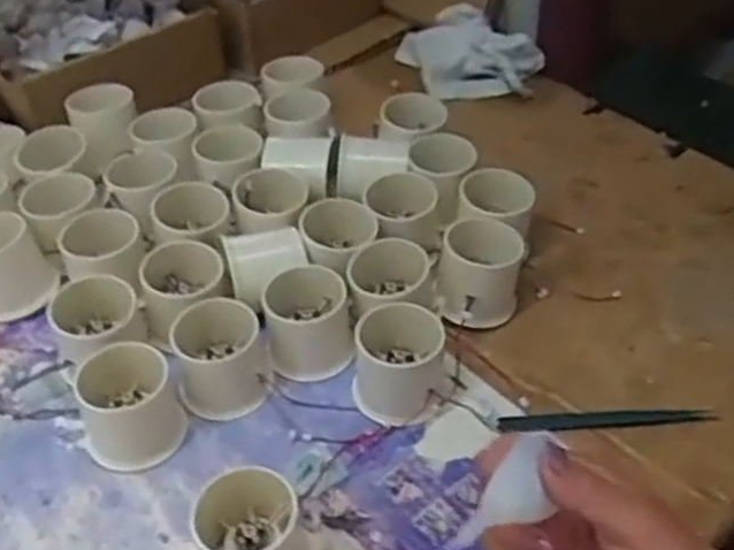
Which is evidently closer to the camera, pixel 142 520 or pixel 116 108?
pixel 142 520

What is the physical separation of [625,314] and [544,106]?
0.853ft

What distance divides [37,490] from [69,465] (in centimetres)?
2.2

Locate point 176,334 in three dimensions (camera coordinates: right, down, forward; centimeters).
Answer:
(-11.5, 3.6, 51.5)

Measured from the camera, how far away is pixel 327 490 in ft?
1.546

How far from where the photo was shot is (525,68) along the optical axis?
2.537 ft

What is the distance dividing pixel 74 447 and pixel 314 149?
10.65 inches

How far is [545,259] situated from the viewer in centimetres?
59.8

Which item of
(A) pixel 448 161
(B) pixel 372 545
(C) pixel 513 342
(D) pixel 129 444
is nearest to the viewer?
(B) pixel 372 545

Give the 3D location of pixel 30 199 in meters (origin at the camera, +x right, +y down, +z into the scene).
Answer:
(-0.244, -0.055, 0.620)

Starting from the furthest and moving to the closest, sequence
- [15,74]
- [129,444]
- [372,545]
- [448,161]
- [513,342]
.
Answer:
[15,74]
[448,161]
[513,342]
[129,444]
[372,545]

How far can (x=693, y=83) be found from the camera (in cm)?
75.2

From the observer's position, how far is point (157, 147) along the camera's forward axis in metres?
0.620

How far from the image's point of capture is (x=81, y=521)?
462 mm

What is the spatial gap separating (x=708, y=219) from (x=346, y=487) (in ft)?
1.128

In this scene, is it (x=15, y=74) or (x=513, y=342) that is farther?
(x=15, y=74)

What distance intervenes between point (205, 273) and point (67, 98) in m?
0.204

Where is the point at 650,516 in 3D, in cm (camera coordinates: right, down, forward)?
(12.0, 10.2, 36.0)

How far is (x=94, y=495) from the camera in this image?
474mm

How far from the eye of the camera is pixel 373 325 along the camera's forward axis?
507 millimetres

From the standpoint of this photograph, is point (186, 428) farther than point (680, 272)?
No

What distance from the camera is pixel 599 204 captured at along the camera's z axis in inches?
25.66
